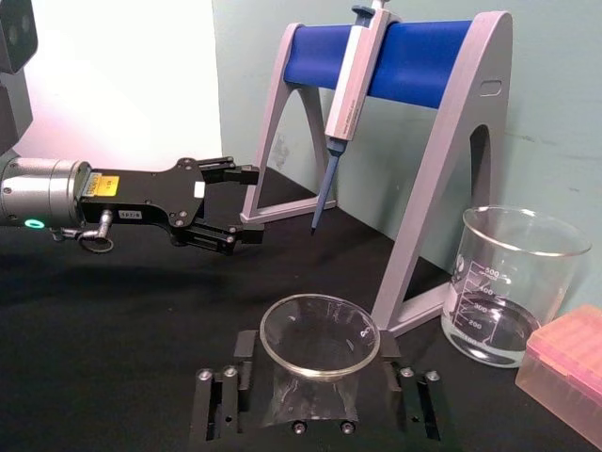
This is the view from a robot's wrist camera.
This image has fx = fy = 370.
Estimate depth: the point at (443, 320).
a. 600 mm b. 353 mm
b
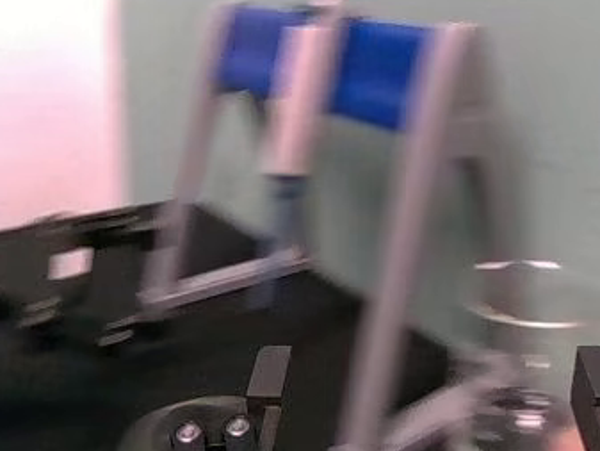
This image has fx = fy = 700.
Estimate depth: the point at (237, 154).
a. 853 mm b. 2851 mm c. 1560 mm
a
